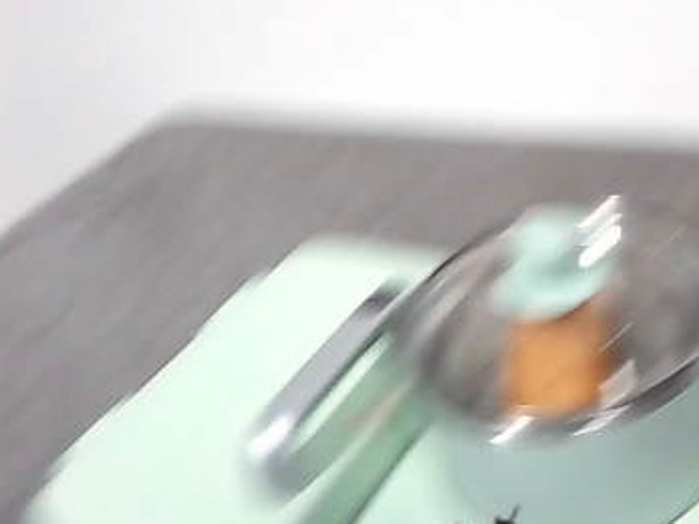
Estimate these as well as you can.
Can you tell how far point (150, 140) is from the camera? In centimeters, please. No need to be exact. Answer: ~113 cm
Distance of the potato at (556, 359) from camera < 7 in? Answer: no
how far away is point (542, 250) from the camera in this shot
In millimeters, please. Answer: ~403 mm
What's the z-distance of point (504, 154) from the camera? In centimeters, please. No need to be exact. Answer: ~87 cm
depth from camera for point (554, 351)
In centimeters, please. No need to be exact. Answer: ~41 cm
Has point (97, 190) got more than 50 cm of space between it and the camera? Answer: yes
